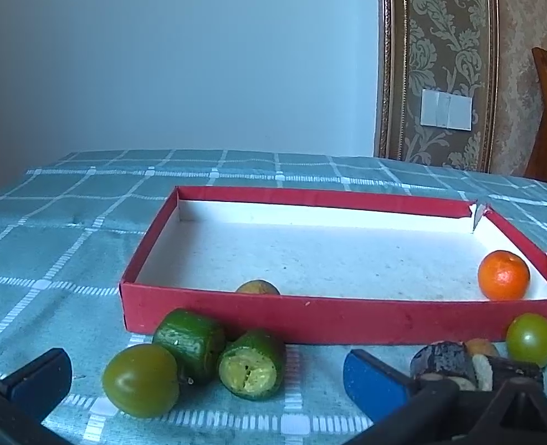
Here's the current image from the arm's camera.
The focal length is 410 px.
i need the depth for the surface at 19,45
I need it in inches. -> 27.3 in
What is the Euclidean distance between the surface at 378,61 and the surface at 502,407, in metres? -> 0.893 m
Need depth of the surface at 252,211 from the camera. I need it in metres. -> 0.376 m
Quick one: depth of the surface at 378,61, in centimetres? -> 85.6 cm
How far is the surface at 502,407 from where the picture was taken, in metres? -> 0.078 m
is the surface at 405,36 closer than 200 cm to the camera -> yes
